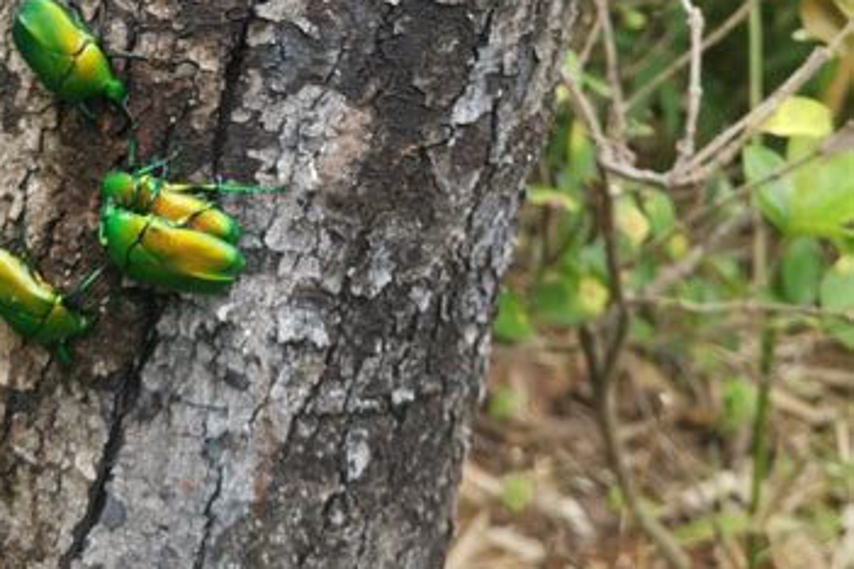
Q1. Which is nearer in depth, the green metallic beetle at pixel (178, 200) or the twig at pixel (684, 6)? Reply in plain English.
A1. The nearer to the camera, of the green metallic beetle at pixel (178, 200) and the twig at pixel (684, 6), is the green metallic beetle.

